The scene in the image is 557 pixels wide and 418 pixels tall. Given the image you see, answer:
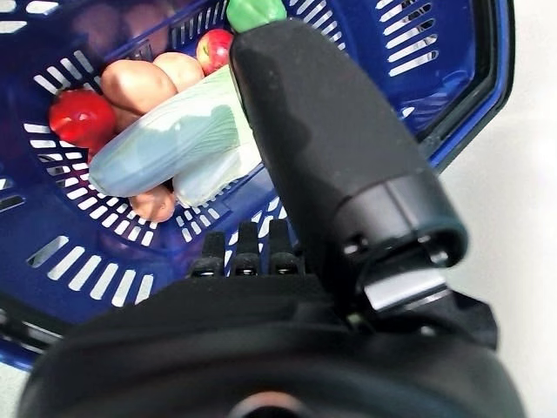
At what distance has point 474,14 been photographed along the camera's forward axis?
0.224 meters

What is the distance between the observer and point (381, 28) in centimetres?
29.5

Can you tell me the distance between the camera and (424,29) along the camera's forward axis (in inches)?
10.31

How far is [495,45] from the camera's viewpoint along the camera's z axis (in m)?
0.217
